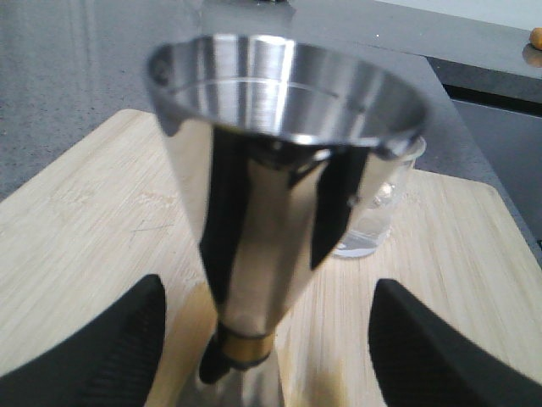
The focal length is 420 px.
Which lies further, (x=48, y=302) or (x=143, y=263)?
(x=143, y=263)

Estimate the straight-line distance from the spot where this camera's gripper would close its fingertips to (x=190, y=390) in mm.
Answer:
39

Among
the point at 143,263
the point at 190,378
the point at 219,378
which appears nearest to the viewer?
the point at 219,378

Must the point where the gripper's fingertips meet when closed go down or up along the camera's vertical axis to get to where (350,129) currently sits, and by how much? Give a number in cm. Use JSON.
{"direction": "up", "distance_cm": 4.5}

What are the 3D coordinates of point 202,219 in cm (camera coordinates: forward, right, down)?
(6.8, -1.1, 0.5)

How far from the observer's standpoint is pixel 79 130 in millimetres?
311

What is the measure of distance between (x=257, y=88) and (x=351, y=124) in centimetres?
2.1

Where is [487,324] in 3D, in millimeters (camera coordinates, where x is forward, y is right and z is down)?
(185, 95, 60)

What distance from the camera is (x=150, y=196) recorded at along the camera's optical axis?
22.5cm

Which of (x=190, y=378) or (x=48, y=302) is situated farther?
(x=48, y=302)

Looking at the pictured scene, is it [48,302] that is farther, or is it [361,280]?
[361,280]

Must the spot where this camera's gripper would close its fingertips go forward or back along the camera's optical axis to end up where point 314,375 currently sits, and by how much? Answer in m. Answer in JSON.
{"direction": "forward", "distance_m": 0.035}

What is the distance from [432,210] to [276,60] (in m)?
0.203

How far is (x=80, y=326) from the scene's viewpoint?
0.504 feet

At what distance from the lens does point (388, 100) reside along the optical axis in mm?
81

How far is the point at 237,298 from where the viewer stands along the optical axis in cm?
7.9

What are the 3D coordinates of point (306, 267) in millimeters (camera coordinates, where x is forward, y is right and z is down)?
(73, 6, 14)

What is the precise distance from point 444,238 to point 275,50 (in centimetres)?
18.8

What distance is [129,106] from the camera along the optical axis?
35.9 centimetres

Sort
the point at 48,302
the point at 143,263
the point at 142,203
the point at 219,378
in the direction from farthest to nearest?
the point at 142,203 → the point at 143,263 → the point at 48,302 → the point at 219,378

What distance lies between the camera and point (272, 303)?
0.080 metres

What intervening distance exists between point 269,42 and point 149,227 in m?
0.143

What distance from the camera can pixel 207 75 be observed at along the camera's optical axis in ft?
0.266

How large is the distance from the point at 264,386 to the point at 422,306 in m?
0.044

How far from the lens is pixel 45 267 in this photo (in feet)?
0.570

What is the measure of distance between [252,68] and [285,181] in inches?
1.49

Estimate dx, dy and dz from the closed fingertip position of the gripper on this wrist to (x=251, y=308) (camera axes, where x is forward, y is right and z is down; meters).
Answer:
(-0.036, -0.003, -0.010)
